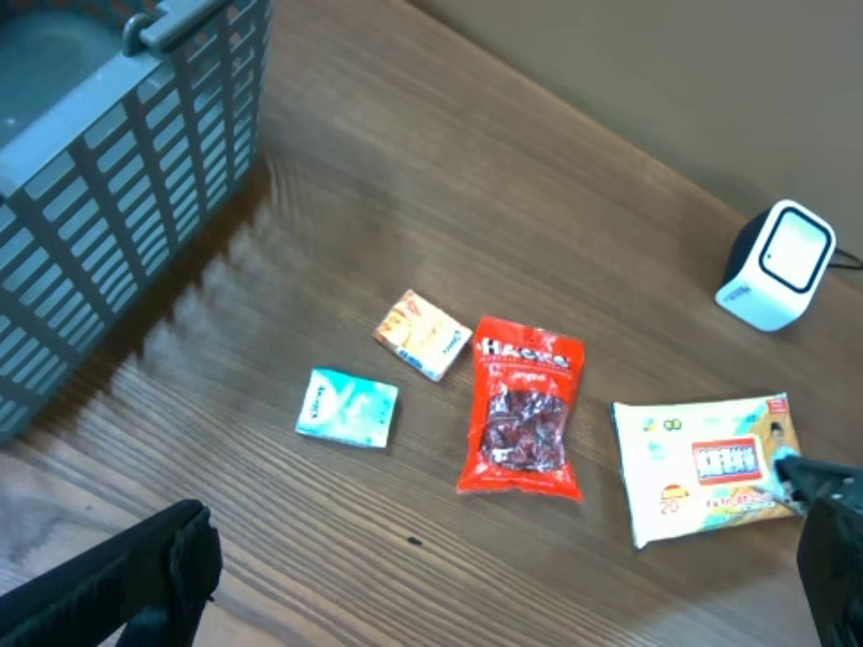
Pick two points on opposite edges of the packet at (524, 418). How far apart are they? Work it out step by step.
True span ≈ 15.2 cm
Edge pixels: (519, 488), (532, 329)
Span in the image = √((532 − 519)² + (488 − 329)²) = 160 px
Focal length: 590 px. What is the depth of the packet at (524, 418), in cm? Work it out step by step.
Distance = focal length × true span / span in the image = 590 × 15.2 / 160 = 56.0 cm
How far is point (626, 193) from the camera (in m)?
0.691
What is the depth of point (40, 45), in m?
0.505
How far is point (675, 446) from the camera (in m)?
0.563
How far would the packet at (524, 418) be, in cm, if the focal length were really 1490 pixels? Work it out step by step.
Distance = focal length × true span / span in the image = 1490 × 15.2 / 160 = 141.6 cm
